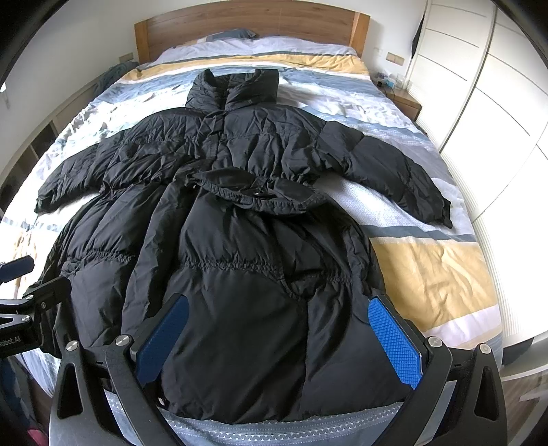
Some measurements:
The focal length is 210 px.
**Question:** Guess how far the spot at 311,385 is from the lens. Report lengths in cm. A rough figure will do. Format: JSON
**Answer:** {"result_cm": 17}

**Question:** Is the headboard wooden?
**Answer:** Yes, the headboard looks like wood.

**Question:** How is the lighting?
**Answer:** Bright, even indoor light

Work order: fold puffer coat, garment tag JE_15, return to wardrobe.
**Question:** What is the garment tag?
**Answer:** JE_15

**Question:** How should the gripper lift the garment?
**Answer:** Pinch a fold gently, avoiding snags

